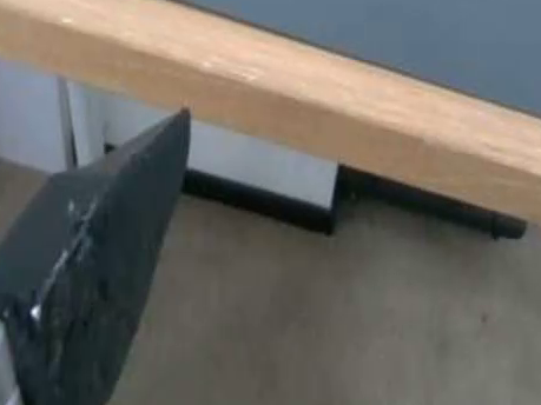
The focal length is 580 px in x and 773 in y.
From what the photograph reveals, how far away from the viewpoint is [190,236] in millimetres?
1234

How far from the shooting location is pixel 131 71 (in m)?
0.275

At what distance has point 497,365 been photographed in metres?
1.115

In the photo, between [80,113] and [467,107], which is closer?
[467,107]

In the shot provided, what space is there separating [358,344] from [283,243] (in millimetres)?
237

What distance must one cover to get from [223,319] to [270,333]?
91 mm

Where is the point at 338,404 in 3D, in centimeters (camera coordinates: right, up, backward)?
(12.7, -27.2, -104.7)

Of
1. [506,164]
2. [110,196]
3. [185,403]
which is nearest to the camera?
[110,196]

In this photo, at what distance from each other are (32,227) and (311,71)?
0.188 m

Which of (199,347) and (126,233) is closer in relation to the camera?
(126,233)

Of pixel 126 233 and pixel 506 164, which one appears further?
pixel 506 164

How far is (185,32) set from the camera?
0.274 meters

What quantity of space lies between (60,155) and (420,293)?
2.526 ft

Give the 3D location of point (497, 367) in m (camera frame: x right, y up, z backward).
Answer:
(0.456, -0.250, -1.111)

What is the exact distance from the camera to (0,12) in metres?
0.281

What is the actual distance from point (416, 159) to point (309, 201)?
3.200 feet

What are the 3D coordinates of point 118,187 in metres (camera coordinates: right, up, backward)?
(-0.025, 0.002, -0.103)

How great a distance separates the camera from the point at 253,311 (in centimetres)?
114.4

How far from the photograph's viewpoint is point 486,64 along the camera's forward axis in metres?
0.281

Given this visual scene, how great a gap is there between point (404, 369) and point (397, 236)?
0.263 meters

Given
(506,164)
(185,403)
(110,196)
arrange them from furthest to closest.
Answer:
1. (185,403)
2. (506,164)
3. (110,196)

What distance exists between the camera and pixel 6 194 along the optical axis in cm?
123.2

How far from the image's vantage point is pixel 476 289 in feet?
3.991
